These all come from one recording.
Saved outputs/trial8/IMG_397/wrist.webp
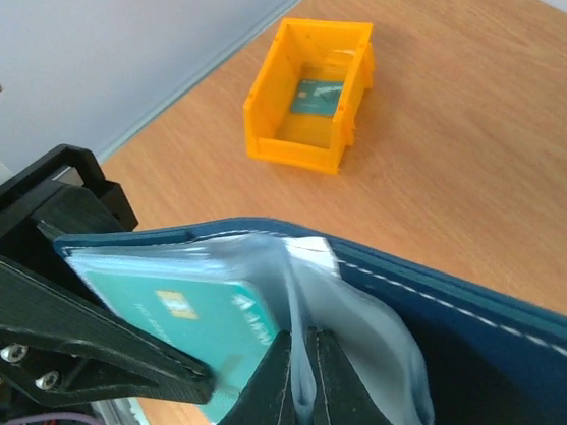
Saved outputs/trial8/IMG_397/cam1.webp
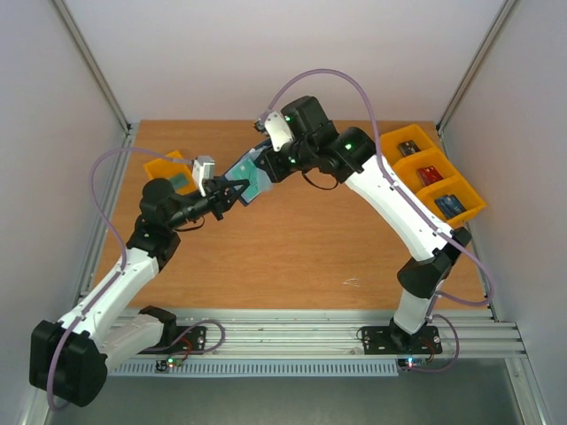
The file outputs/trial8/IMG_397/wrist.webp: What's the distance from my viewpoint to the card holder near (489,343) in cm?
Approximately 7.2 cm
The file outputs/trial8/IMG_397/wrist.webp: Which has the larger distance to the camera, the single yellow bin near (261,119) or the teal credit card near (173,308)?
The single yellow bin
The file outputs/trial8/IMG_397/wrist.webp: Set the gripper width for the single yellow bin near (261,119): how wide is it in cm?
Approximately 13.3 cm
